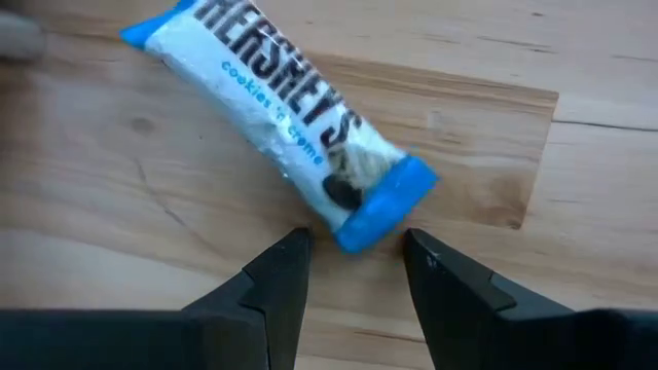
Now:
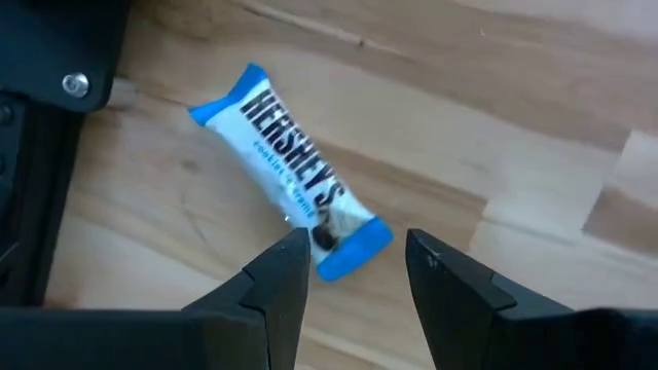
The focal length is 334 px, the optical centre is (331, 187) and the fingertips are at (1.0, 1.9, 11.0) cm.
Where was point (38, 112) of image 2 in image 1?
out of view
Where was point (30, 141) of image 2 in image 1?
out of view
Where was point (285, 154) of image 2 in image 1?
[269, 77]
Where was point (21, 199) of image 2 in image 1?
out of view
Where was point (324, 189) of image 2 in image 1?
[332, 121]
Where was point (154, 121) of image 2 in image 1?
[78, 71]
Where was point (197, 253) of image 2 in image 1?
[178, 245]
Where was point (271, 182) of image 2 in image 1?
[256, 119]
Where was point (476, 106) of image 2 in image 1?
out of view
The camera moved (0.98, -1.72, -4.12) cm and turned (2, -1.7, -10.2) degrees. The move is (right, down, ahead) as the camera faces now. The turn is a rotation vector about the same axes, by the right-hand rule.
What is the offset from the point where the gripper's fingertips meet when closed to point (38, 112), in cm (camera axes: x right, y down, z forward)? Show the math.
In image 1: out of view, so can't triangulate
Depth ≈ 13.8 cm
Right of the camera ≈ -12.3 cm
Down from the camera ≈ -3.2 cm
From the fingertips = (right, down, depth) − fingertips = (-12.3, -3.2, 13.8) − (1.0, 1.9, 11.0) = (-13.3, -5.1, 2.8) cm
Would closing now pinch that exact spot? no
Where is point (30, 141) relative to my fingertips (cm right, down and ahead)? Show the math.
In image 1: out of view, so can't triangulate
Depth ≈ 13.9 cm
Right of the camera ≈ -12.7 cm
Down from the camera ≈ -2.0 cm
From the fingertips = (right, down, depth) − fingertips = (-12.7, -2.0, 13.9) − (1.0, 1.9, 11.0) = (-13.7, -3.9, 2.9) cm
Would closing now pinch that exact spot? no
